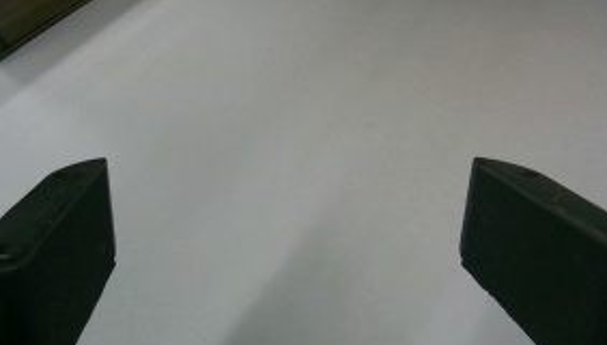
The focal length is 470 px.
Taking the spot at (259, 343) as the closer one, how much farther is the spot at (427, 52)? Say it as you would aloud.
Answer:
Eight centimetres.
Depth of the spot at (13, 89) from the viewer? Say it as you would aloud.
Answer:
Twenty-one centimetres.
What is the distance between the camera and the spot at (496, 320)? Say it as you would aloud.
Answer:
Fifteen centimetres.
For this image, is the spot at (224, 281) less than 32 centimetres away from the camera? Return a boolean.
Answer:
True
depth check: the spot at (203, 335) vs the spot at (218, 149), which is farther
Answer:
The spot at (218, 149).
